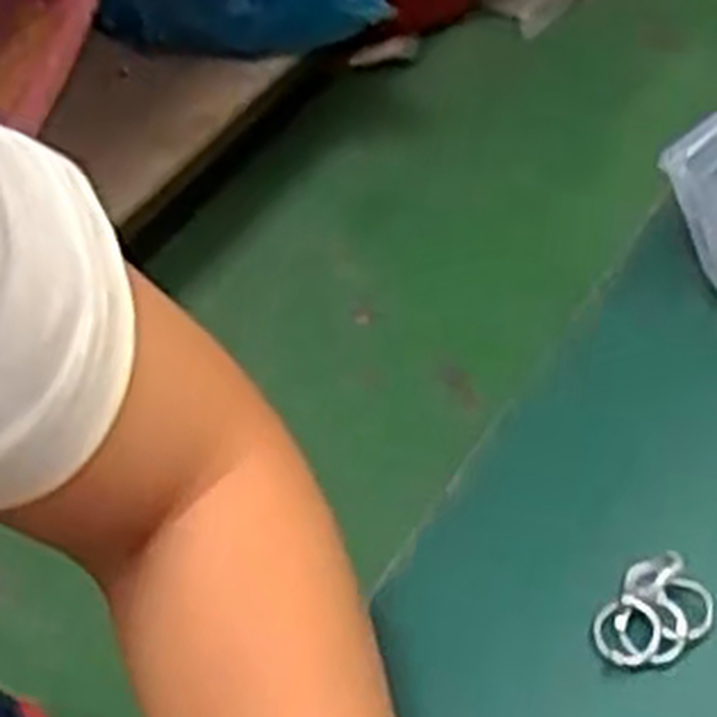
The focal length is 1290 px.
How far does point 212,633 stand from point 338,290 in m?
1.030

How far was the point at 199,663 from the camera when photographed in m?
0.334

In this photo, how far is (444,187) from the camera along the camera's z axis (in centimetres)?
137.8

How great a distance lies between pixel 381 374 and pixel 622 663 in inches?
33.66

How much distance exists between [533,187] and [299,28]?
0.297 m

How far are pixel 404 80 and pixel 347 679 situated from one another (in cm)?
122.9

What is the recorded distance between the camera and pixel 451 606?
1.382 ft

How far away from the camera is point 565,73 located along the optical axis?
1481mm

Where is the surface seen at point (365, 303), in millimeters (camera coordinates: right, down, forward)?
(7, -56, 1329)

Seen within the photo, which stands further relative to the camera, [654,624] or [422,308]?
[422,308]

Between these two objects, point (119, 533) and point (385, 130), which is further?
point (385, 130)

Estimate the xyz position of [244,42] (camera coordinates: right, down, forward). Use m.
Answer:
(-0.110, -0.305, 1.243)

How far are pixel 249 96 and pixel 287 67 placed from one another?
4.7cm

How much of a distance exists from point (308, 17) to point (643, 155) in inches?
14.57

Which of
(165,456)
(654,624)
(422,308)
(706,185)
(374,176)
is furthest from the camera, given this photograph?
(374,176)

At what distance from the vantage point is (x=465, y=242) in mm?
1329

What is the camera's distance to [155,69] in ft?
4.254

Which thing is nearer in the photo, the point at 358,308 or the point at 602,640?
the point at 602,640

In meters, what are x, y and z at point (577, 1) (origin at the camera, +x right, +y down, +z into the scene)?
(0.271, -0.444, 1.614)

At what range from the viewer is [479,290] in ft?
4.193

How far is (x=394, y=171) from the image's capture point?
142.0cm

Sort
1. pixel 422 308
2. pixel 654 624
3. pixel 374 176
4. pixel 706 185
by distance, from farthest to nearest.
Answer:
1. pixel 374 176
2. pixel 422 308
3. pixel 706 185
4. pixel 654 624

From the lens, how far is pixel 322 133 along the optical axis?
1483 mm
